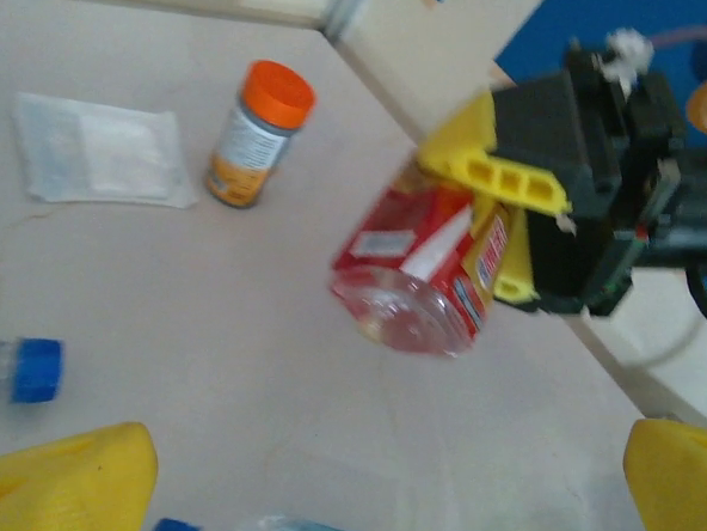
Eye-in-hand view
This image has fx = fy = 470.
Straight-line from the fingertips, is the blue-capped bottle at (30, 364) at most 9.7 cm away? Reply YES or NO. -> NO.
In this photo, which way must the blue-capped bottle travel vertically to reach the orange-capped jar: up or down? -> Up.
Hey, the gripper's getting a bit close to the orange-capped jar — which way should it scoot sideways to line up? -> Left.
